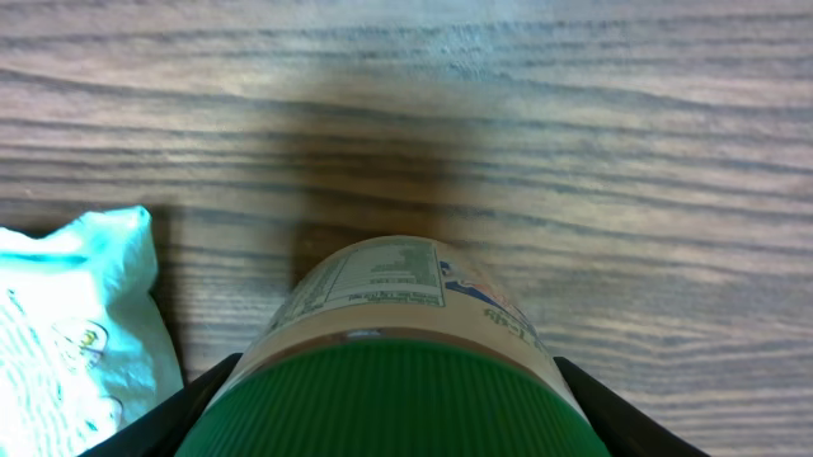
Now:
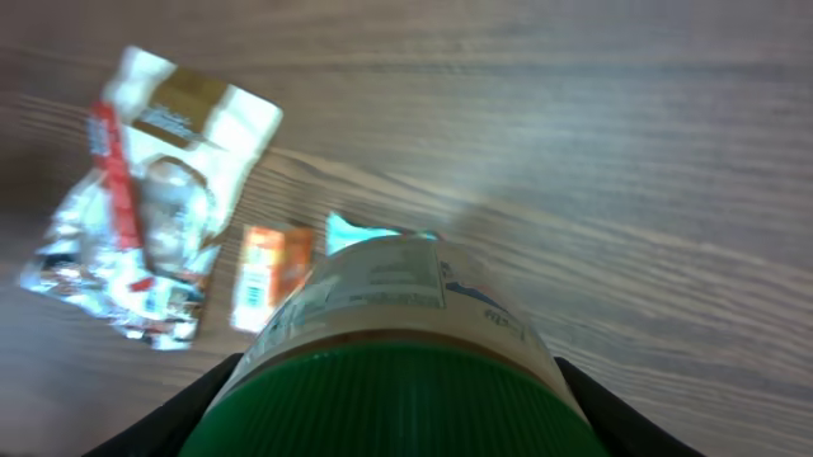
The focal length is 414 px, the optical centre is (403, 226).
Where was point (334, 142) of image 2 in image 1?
out of view
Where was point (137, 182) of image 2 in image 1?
out of view
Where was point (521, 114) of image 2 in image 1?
out of view
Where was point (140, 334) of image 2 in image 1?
out of view
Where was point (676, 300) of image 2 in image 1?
[766, 232]
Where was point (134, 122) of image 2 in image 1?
out of view
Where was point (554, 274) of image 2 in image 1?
[483, 236]
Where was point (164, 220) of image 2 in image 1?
out of view
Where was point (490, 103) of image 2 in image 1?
out of view
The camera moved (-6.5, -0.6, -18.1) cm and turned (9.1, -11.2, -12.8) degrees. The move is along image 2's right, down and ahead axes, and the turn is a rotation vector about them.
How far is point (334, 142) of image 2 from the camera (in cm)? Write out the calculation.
Match in image 1: out of view, so can't triangulate
Depth by eye ≈ 31.7 cm
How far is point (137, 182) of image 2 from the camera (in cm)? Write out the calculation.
Match in image 1: out of view, so can't triangulate
Depth by eye ≈ 33.2 cm
